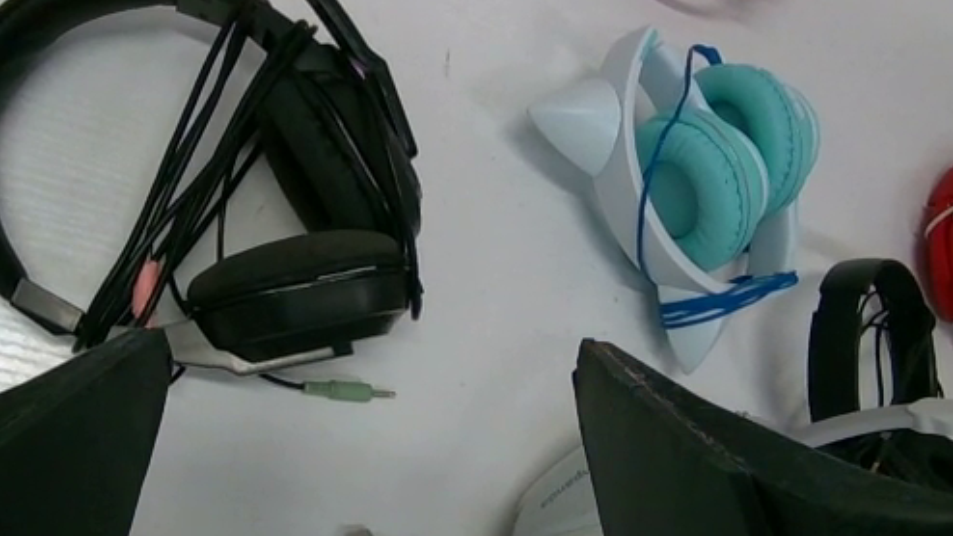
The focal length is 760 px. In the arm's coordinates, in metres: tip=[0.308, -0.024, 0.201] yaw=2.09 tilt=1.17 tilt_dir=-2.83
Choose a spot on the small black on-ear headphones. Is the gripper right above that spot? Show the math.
Small black on-ear headphones: pixel (292, 299)
Spot straight below the gripper: (183, 404)
Error right in the picture ≈ 0.023 m
Error up in the picture ≈ 0.035 m
Picture right, in the arm's axes = (cos(yaw), sin(yaw)) = (cos(2.09), sin(2.09)) = (-0.496, 0.868)
Picture up, in the arm's axes = (-sin(yaw), cos(yaw)) = (-0.868, -0.496)
Move = error right × picture right + error up × picture up = 0.023 × (-0.496, 0.868) + 0.035 × (-0.868, -0.496) = (-0.042, 0.003) m
Target = tip + move = (0.308, -0.024) + (-0.042, 0.003) = (0.266, -0.021) m
Distance to move = √((-0.042)² + 0.003²) = 0.042 m
Lined up (within 0.02 m)? 0.042 ≥ 0.02, so no
